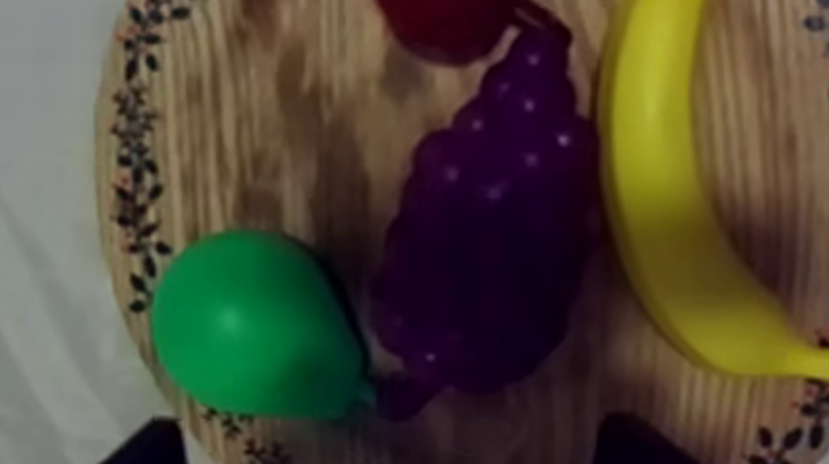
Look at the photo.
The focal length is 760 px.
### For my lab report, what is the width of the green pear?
7.5 centimetres

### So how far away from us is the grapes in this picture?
22.8 centimetres

